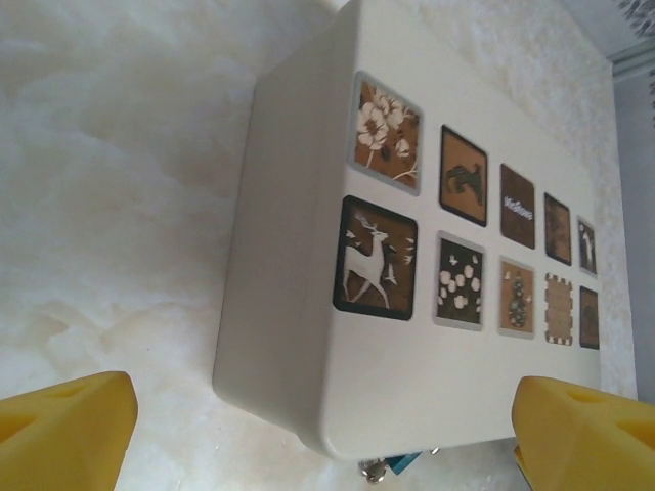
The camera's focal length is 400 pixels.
Estimate depth: the box seen at column 307, row 256. (in cm) Digits only.
14.4
In three-dimensional space, how far apart are the box seen at column 307, row 256 and the spot at column 173, row 400 in cm? Digits only.
9.3
How much distance separates the camera from the spot at column 173, row 400 in cm? Digits only.
17.5
Say the depth of the spot at column 286, row 20. (in cm) Digits only.
23.6
Tell me how far into the scene the spot at column 259, row 202 sits, measured from the camera. (in cm) Digits only.
18.4
camera to the spot at column 218, row 382 distance pls
(in cm) Digits only.
18.2
